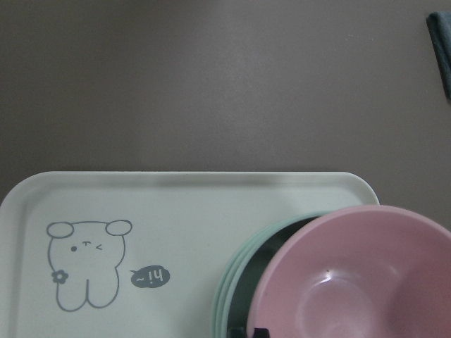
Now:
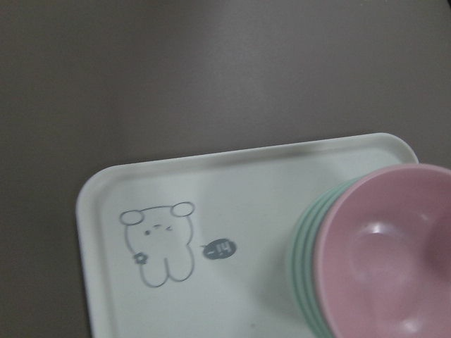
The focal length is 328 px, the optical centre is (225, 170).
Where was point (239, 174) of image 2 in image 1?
[187, 197]
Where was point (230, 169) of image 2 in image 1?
[178, 190]
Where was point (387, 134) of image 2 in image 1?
[351, 175]
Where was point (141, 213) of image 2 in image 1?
[72, 227]
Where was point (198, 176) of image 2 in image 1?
[142, 194]
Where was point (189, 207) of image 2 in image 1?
[127, 226]
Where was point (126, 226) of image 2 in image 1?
[52, 238]
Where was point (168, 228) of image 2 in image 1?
[98, 247]
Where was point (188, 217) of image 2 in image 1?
[123, 237]
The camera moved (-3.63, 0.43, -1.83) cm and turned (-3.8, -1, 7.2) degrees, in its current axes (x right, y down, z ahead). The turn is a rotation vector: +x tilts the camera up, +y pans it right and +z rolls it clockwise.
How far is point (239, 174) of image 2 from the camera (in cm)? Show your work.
Match in image 1: (187, 197)
Lens distortion: small
Without the rotation = (187, 197) rotated by (3.8, 1, -7.2) degrees = (195, 179)
Shift in x = 195 - 239 = -44 px
Pixels from centre = 195 - 225 = -30 px
Depth = (focal length * move right - pixels from centre * move ahead) / shift = (328 * (-3.63) - (-30) * (-1.83)) / (-44) = (-1190.64 - 54.9) / (-44) = -1245.54 / (-44) = 28.3 cm
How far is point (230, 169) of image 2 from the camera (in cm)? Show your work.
Match in image 1: (178, 190)
Lens distortion: small
Without the rotation = (178, 190) rotated by (3.8, 1, -7.2) degrees = (185, 174)
Shift in x = 185 - 230 = -45 px
Pixels from centre = 185 - 225 = -40 px
Depth = (focal length * move right - pixels from centre * move ahead) / shift = (328 * (-3.63) - (-40) * (-1.83)) / (-45) = (-1190.64 - 73.2) / (-45) = -1263.84 / (-45) = 28.1 cm
